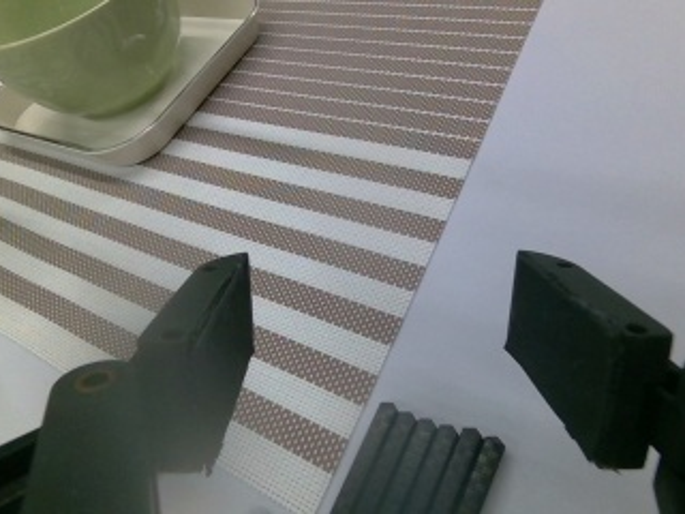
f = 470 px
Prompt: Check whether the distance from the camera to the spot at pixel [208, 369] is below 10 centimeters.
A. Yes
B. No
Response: A

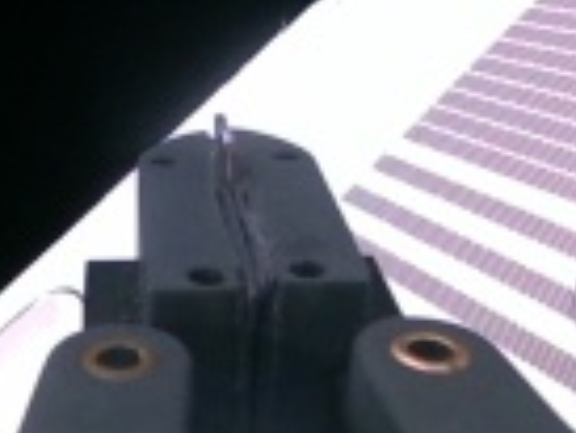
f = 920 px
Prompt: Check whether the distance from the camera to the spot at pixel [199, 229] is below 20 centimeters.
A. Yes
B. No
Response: A

